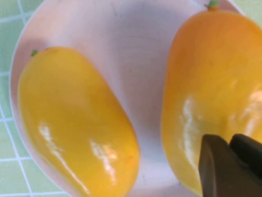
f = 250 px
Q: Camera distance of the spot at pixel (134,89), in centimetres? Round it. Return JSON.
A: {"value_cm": 20}
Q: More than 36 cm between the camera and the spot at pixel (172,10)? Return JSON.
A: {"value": false}
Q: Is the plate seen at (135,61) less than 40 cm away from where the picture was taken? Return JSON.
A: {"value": true}
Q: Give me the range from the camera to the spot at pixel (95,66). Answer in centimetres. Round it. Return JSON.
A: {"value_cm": 20}
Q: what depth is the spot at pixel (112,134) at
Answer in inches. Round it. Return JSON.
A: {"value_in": 6}
